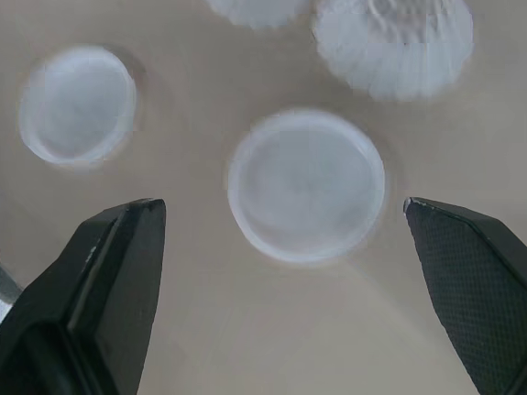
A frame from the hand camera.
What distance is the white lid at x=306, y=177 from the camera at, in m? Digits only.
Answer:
0.166
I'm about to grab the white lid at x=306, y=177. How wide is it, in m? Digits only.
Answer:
0.071
